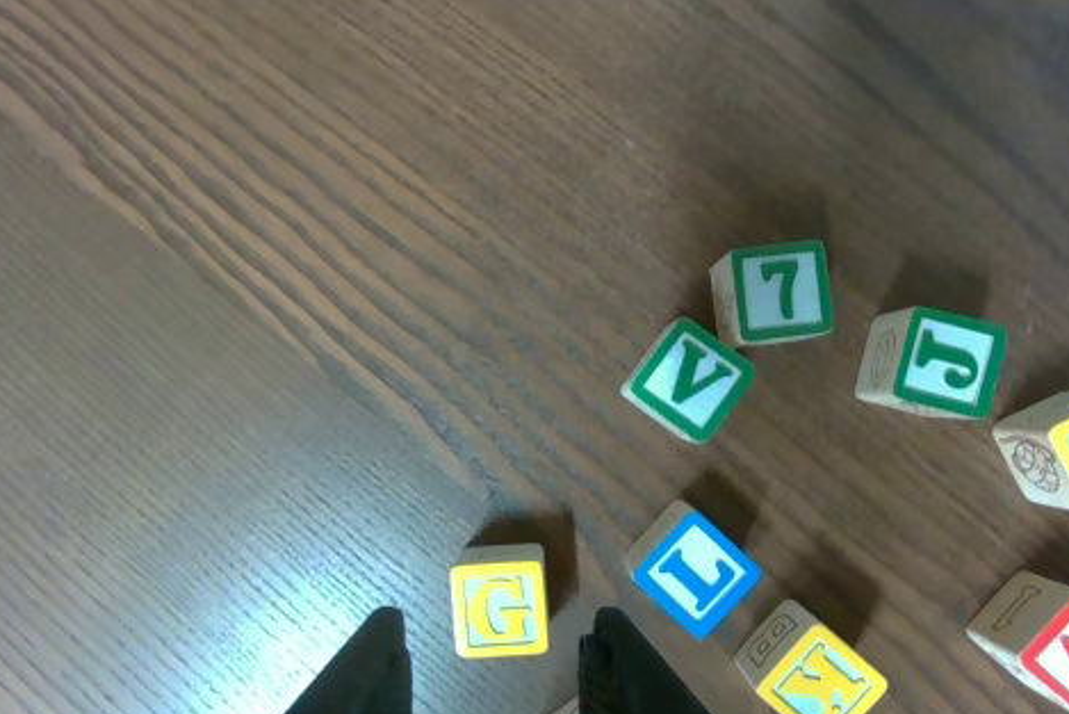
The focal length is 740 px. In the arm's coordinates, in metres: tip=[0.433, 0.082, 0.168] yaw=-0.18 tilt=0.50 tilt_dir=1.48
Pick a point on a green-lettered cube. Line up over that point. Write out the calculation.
Green-lettered cube: pixel (689, 384)
Going straight down, the gripper lands at: (510, 502)
Gap right in the picture: about 0.058 m
Gap up in the picture: about 0.041 m
Picture right, in the arm's axes = (cos(yaw), sin(yaw)) = (cos(-0.18), sin(-0.18)) = (0.984, -0.179)
Picture up, in the arm's axes = (-sin(yaw), cos(yaw)) = (0.179, 0.984)
Move = gap right * picture right + gap up * picture up = 0.058 * (0.984, -0.179) + 0.041 * (0.179, 0.984) = (0.064, 0.030) m
Target = tip + move = (0.433, 0.082) + (0.064, 0.030) = (0.497, 0.112) m
Distance to move = sqrt(0.064^2 + 0.030^2) = 0.071 m
Lined up to begin with (within 0.02 m)? 0.071 >= 0.02, so no
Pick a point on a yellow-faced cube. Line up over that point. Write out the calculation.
Yellow-faced cube: pixel (495, 578)
Going straight down, the gripper lands at: (510, 502)
Gap right in the picture: about -0.004 m
Gap up in the picture: about -0.021 m
Picture right, in the arm's axes = (cos(yaw), sin(yaw)) = (cos(-0.18), sin(-0.18)) = (0.984, -0.179)
Picture up, in the arm's axes = (-sin(yaw), cos(yaw)) = (0.179, 0.984)
Move = gap right * picture right + gap up * picture up = -0.004 * (0.984, -0.179) + (-0.021) * (0.179, 0.984) = (-0.008, -0.020) m
Target = tip + move = (0.433, 0.082) + (-0.008, -0.020) = (0.425, 0.062) m
Distance to move = sqrt((-0.008)^2 + (-0.020)^2) = 0.022 m
Lined up to begin with (within 0.02 m)? 0.022 >= 0.02, so no
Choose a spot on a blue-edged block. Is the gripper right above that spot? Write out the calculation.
Blue-edged block: pixel (694, 571)
Going straight down, the gripper lands at: (510, 502)
Gap right in the picture: about 0.059 m
Gap up in the picture: about -0.018 m
Picture right, in the arm's axes = (cos(yaw), sin(yaw)) = (cos(-0.18), sin(-0.18)) = (0.984, -0.179)
Picture up, in the arm's axes = (-sin(yaw), cos(yaw)) = (0.179, 0.984)
Move = gap right * picture right + gap up * picture up = 0.059 * (0.984, -0.179) + (-0.018) * (0.179, 0.984) = (0.055, -0.028) m
Target = tip + move = (0.433, 0.082) + (0.055, -0.028) = (0.488, 0.054) m
Distance to move = sqrt(0.055^2 + (-0.028)^2) = 0.062 m
Lined up (within 0.02 m)? 0.062 >= 0.02, so no
